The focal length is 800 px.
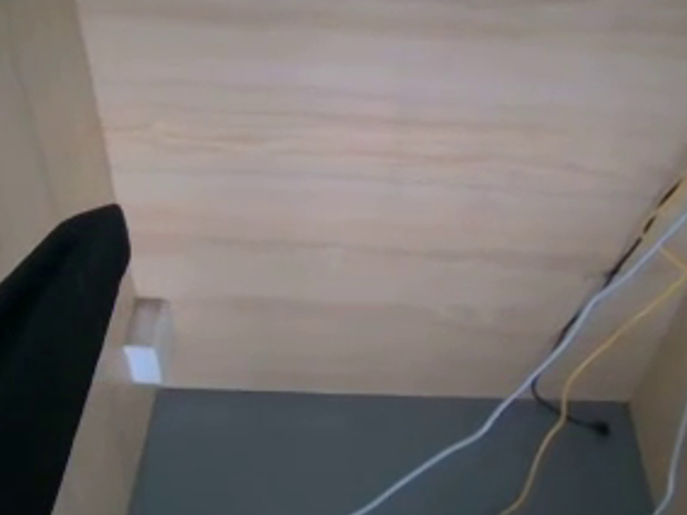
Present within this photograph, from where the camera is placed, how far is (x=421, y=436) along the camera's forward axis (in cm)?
124.5

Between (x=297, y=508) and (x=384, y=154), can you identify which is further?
(x=297, y=508)

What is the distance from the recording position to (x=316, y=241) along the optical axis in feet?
3.411

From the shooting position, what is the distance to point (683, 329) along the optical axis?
3.644 feet

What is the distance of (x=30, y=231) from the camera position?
0.719 metres

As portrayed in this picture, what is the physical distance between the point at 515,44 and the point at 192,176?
0.395m

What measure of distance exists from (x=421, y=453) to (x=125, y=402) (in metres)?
0.445

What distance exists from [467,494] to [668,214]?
0.501m

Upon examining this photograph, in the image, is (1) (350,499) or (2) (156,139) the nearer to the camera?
(2) (156,139)

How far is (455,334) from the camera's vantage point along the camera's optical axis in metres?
1.179

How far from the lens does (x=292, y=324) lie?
1.164 metres

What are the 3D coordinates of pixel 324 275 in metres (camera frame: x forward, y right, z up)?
(1.088, -0.023, -0.028)

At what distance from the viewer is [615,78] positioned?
0.863m

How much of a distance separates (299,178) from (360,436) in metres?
0.469

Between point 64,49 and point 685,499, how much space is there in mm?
960

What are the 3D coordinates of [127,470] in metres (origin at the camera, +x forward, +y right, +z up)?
(1.137, -0.297, -0.297)

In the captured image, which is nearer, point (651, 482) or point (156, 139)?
point (156, 139)

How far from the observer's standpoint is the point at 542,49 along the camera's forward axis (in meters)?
0.839

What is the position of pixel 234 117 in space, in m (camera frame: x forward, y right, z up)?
(0.895, -0.117, 0.150)

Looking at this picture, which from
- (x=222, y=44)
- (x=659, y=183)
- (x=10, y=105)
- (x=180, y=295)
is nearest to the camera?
(x=10, y=105)

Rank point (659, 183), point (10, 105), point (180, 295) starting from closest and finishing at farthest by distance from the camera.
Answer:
point (10, 105) → point (659, 183) → point (180, 295)

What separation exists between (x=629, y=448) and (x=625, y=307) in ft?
0.846

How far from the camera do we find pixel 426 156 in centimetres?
93.9
